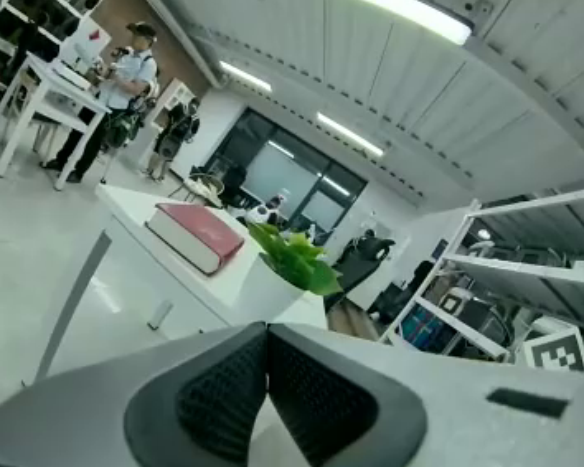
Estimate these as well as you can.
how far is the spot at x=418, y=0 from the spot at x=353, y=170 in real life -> About 3.76m.
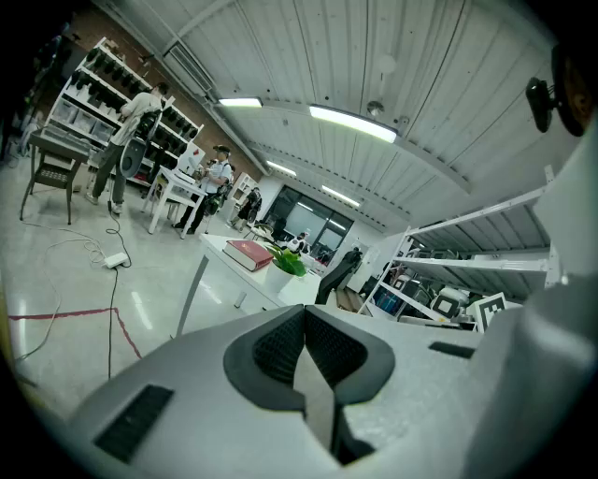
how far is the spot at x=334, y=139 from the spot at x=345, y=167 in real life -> About 0.82m.
